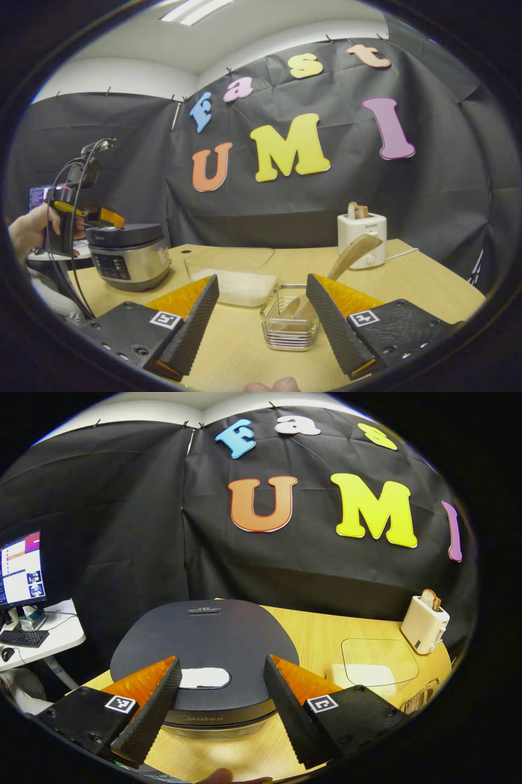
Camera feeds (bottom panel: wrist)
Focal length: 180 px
viewer distance to the spot at pixel [272, 673]: 0.117 m
the spot at pixel [289, 540] distance from viewpoint: 0.613 m
the pale lid button at [204, 677] depth value: 0.120 m
the dark-lidded rice cooker at [206, 648] depth: 0.154 m
the spot at pixel [328, 539] depth estimate: 0.557 m
the spot at pixel [238, 506] minus the spot at pixel [344, 633] depth: 0.151 m
the spot at pixel [222, 565] camera distance: 0.745 m
